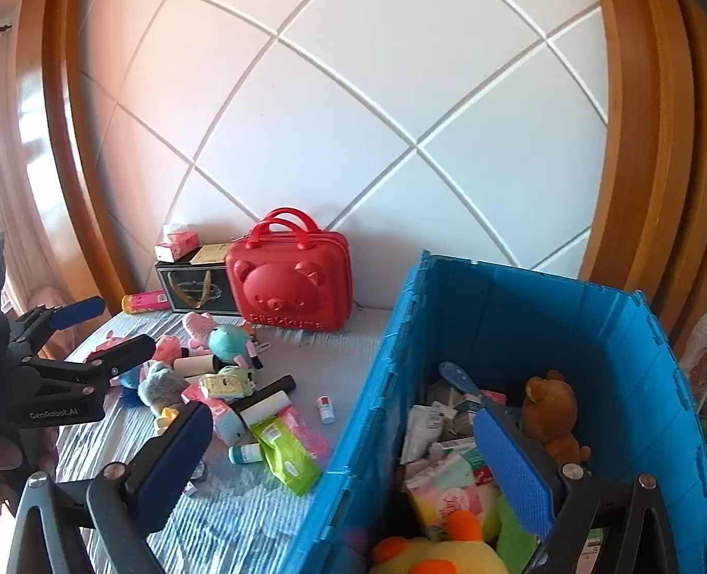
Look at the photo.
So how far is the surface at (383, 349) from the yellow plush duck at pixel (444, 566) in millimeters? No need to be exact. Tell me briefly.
230 millimeters
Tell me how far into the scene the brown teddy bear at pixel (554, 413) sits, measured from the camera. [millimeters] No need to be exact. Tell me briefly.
The depth is 397 millimeters.
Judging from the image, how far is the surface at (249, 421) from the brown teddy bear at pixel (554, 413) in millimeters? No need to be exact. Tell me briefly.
roughly 541 millimeters
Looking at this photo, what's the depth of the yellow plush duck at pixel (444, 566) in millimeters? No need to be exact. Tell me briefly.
About 183 millimeters.
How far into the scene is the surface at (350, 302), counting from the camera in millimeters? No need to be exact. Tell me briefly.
It's 787 millimeters away.
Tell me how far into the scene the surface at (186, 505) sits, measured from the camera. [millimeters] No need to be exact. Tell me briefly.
405 millimeters, roughly.
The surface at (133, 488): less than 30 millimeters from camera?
No.
